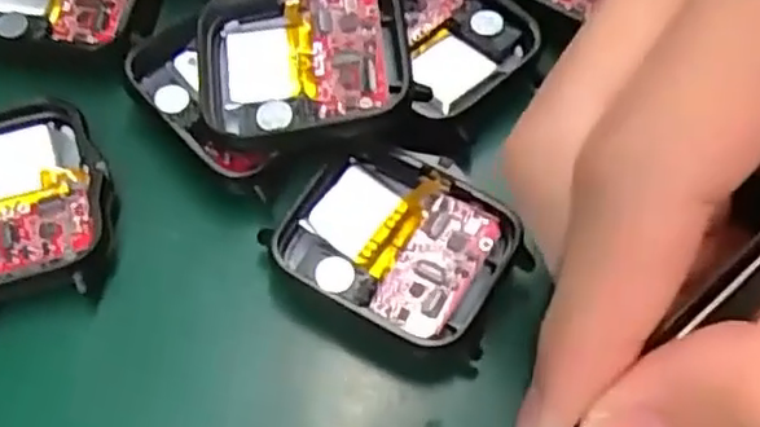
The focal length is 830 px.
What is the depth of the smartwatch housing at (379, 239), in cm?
16.4
